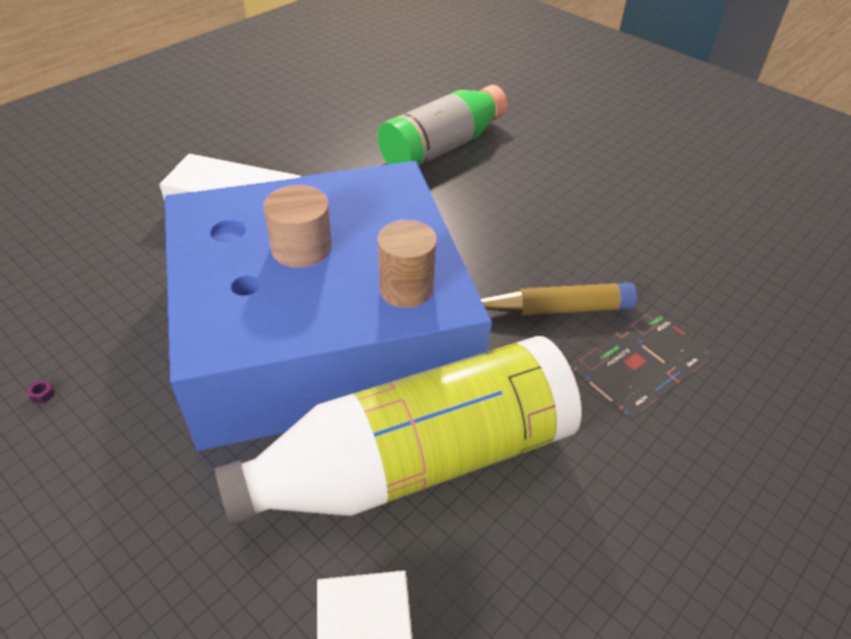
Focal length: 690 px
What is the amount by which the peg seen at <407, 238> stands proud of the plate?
Approx. 3.8cm.
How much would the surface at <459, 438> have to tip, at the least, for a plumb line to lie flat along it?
Approx. 38 degrees.
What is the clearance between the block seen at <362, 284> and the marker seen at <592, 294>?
Approx. 0.5cm.
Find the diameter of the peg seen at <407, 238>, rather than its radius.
Approx. 3.2cm.
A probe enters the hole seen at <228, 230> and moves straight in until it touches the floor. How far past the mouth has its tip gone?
Approx. 0.5cm.
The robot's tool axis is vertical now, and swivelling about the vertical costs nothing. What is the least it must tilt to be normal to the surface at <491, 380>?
Approx. 6 degrees.
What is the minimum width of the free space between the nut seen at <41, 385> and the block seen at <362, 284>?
Approx. 8.2cm.
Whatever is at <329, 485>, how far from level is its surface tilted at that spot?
Approx. 61 degrees.
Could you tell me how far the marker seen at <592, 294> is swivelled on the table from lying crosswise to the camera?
Approx. 6 degrees.
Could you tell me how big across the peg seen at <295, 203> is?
Approx. 3.8cm.
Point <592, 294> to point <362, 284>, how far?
Approx. 16.7cm.
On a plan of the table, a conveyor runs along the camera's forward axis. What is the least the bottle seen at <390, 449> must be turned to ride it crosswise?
Approx. 23 degrees.
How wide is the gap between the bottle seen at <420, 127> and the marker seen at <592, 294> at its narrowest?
Approx. 16.2cm.
